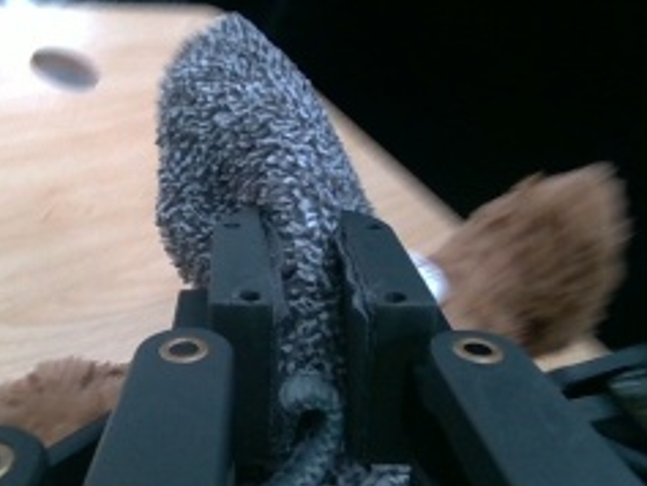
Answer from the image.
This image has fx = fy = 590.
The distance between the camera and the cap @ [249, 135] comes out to 12 centimetres.
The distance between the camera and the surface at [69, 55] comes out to 44 centimetres.
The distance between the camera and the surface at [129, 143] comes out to 40 centimetres.
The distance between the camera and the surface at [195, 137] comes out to 12 centimetres.
